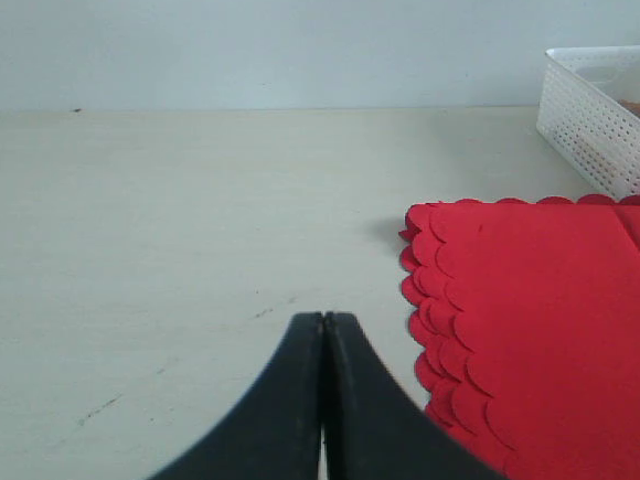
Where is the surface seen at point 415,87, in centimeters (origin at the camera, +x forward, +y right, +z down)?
(67.0, 12.0, -19.1)

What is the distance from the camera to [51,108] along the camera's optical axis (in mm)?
659

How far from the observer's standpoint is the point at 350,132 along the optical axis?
625mm

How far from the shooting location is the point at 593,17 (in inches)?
24.75

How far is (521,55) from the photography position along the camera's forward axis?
0.65 meters

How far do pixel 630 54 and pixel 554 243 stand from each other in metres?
0.32

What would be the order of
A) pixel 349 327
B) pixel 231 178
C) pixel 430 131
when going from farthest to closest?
pixel 430 131 → pixel 231 178 → pixel 349 327

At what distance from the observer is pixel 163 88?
651 mm

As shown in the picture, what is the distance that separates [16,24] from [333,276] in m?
0.47

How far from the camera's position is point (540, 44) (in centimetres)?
64.6

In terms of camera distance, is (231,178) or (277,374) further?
(231,178)

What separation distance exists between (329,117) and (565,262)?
0.34 metres

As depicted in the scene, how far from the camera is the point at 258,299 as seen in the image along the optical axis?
408 millimetres

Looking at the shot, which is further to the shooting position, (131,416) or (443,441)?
(131,416)

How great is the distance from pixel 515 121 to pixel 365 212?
27.4cm

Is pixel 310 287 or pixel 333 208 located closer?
pixel 310 287

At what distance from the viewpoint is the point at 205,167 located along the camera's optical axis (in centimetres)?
56.2

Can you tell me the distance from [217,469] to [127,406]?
30.1cm

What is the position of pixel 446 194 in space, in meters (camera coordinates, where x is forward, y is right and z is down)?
(0.524, 0.122, -0.044)

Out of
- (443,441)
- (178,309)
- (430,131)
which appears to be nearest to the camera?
(443,441)

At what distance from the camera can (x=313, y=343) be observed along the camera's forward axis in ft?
0.33

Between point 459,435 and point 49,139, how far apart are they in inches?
20.68

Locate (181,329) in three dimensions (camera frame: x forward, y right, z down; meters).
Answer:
(0.385, -0.096, 0.062)
